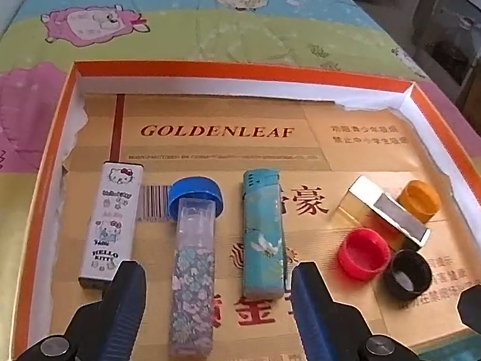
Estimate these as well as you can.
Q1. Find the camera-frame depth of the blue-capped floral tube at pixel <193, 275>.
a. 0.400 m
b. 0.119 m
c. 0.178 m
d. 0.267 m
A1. c. 0.178 m

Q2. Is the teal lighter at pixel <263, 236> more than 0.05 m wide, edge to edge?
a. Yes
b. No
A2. b. No

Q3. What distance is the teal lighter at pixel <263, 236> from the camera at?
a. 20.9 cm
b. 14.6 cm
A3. a. 20.9 cm

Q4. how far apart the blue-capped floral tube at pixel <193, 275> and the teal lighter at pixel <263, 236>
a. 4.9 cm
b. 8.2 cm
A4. a. 4.9 cm

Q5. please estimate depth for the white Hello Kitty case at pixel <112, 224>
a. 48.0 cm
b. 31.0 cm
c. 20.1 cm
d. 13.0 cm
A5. c. 20.1 cm

